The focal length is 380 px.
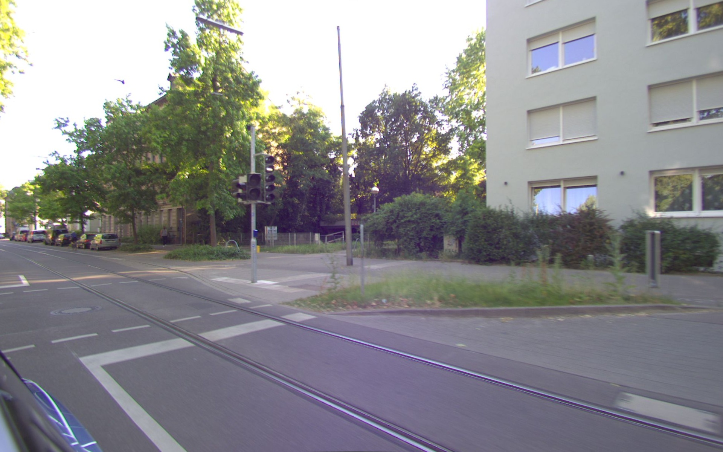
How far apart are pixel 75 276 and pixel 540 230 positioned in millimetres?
15890

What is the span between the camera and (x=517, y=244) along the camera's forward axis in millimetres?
13699

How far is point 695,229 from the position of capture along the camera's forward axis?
10.9 metres

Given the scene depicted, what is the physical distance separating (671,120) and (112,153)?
114 feet

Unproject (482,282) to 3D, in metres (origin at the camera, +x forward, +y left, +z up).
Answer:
(7.46, -2.51, -1.12)

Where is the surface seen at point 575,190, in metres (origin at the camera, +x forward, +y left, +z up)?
(14.52, -8.48, 1.27)

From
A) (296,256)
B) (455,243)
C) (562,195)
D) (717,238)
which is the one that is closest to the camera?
(717,238)

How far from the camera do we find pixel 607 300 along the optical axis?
21.6ft

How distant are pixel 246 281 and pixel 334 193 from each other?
105ft

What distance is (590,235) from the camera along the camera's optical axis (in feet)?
40.2

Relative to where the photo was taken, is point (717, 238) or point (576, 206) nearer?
point (717, 238)

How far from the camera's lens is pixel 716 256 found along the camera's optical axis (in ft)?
34.0

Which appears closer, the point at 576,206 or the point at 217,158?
the point at 576,206

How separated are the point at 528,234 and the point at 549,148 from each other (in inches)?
141

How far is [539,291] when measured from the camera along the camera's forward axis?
7.01m

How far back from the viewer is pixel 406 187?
3381 cm

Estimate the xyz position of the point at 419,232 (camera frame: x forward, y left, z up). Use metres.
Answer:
(17.70, -2.99, -0.34)

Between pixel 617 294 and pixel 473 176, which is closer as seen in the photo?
pixel 617 294

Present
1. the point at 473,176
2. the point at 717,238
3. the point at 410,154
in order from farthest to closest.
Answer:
the point at 473,176 > the point at 410,154 > the point at 717,238

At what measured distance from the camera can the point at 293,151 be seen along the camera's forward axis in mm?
33625

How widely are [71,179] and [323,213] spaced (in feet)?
82.9

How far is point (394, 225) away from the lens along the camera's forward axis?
18.2m

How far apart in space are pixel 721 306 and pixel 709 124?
8369 mm
